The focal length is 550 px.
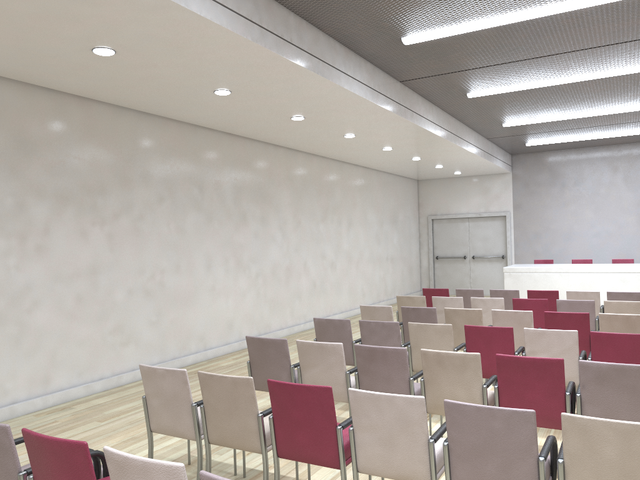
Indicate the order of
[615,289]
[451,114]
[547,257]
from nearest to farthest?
[451,114] → [615,289] → [547,257]

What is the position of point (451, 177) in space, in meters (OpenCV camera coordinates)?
(3.86, -1.86, 16.27)

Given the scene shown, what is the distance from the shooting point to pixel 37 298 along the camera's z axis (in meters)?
6.00

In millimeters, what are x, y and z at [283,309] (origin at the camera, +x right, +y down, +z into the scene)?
(-675, 1265, 10228)

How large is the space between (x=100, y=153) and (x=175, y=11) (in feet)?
10.1

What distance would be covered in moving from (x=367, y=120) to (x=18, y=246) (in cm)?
493

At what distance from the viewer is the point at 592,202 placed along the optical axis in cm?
1459

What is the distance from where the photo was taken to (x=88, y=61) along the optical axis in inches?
208

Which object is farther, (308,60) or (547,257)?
(547,257)

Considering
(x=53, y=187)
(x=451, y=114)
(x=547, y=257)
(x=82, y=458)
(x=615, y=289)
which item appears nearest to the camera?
(x=82, y=458)

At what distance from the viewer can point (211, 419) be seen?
3676 mm

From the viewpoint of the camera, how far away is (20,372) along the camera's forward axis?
229 inches

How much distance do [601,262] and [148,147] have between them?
1210 centimetres

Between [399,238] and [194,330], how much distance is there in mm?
8448

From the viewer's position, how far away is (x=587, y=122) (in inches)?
448

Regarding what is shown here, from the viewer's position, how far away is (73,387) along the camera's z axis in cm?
636

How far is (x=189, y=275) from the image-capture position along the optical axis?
8.07 meters

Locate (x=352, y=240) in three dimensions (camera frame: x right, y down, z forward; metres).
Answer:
(0.76, 0.01, 12.86)

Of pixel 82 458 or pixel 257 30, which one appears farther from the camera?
pixel 257 30

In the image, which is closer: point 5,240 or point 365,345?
point 365,345

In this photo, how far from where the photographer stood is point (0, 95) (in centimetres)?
571

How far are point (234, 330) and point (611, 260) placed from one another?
10493 millimetres

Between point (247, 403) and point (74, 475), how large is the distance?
1.23 meters
